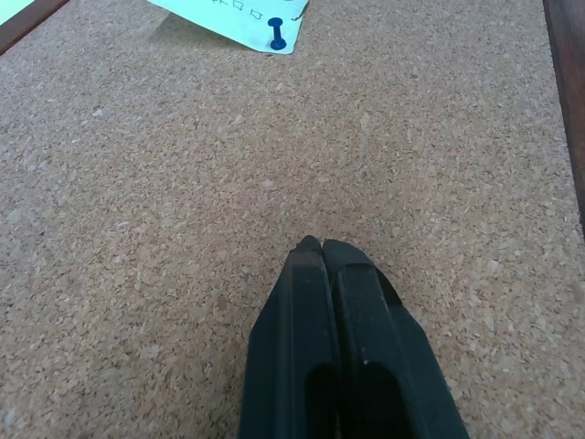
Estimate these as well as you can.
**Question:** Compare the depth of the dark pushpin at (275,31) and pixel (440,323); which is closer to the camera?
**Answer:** Pixel (440,323), I think.

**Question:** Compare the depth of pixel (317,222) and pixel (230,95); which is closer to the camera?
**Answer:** Pixel (317,222), I think.

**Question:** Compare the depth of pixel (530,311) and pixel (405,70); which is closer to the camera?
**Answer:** Pixel (530,311), I think.

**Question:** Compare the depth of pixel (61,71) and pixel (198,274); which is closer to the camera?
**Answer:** Pixel (198,274), I think.

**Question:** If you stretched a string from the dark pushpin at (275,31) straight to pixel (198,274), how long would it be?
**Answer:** Around 12.1cm.

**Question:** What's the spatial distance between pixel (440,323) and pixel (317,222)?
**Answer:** About 4.5cm, straight-line.

